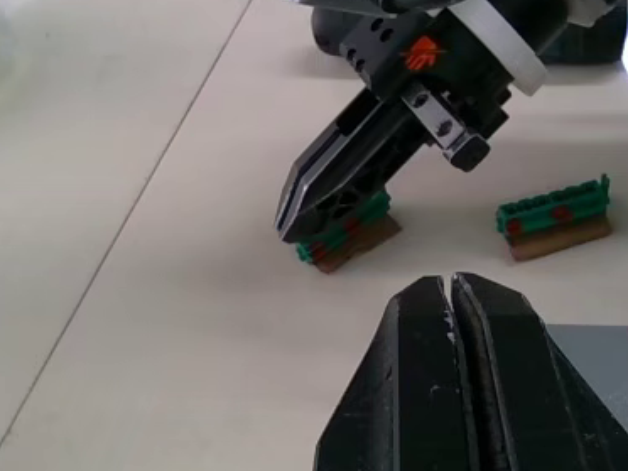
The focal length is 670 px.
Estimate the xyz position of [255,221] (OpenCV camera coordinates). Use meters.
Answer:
(-0.027, -0.006, 0.319)

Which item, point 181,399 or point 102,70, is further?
point 102,70

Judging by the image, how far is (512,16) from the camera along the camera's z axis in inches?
8.80

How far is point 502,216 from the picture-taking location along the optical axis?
265 millimetres

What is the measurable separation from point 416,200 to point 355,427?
0.243 metres

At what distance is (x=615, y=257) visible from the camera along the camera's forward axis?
10.12 inches

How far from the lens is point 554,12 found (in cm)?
22.7

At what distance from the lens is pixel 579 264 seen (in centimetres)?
25.9

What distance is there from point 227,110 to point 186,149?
0.112 feet

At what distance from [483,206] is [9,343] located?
0.725ft

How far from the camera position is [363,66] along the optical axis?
0.243m

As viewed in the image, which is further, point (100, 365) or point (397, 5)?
point (100, 365)

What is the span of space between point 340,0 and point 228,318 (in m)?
0.138

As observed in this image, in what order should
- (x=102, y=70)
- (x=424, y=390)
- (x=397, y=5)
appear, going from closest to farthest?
(x=424, y=390), (x=397, y=5), (x=102, y=70)

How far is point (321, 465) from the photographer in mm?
63

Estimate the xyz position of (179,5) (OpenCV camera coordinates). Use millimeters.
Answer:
(-92, -159, 470)

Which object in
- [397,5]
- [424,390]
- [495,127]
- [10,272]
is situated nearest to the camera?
[424,390]

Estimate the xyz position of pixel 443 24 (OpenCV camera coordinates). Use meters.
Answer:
(0.045, -0.073, 0.226)

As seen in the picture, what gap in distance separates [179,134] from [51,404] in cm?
16.2

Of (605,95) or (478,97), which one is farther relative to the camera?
(605,95)

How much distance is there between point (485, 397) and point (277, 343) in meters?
0.208

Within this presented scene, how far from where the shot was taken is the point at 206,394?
26.4 cm

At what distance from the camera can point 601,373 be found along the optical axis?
0.555 feet
